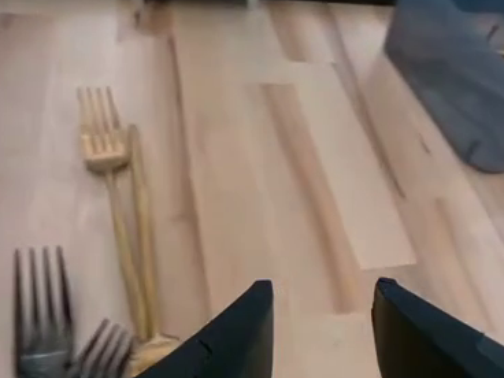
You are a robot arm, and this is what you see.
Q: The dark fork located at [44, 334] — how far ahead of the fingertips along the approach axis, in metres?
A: 0.085 m
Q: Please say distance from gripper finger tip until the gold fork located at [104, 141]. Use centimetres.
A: 22.7 cm
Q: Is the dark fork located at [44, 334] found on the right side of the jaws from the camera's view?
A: no
